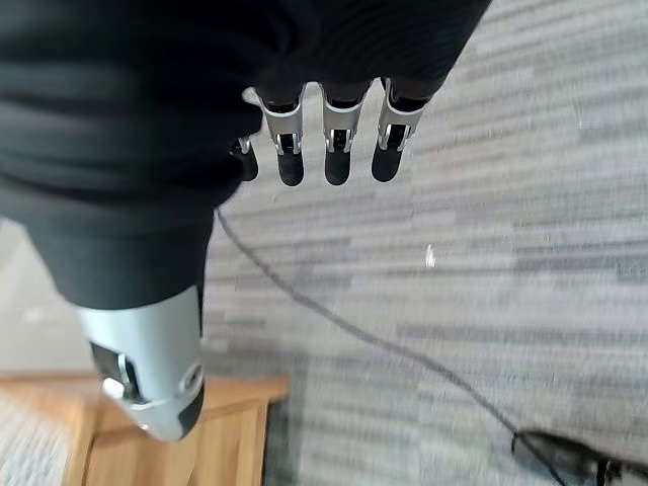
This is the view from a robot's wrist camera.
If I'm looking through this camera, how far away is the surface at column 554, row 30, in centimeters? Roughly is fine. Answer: 62 cm from the camera.
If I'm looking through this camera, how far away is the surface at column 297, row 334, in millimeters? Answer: 725 mm, roughly.
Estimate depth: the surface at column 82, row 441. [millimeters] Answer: Maybe 325 mm.
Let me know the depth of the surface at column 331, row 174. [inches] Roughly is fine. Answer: Roughly 8 in from the viewpoint.
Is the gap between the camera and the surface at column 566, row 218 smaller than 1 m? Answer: Yes.
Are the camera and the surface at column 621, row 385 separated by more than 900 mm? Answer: No.
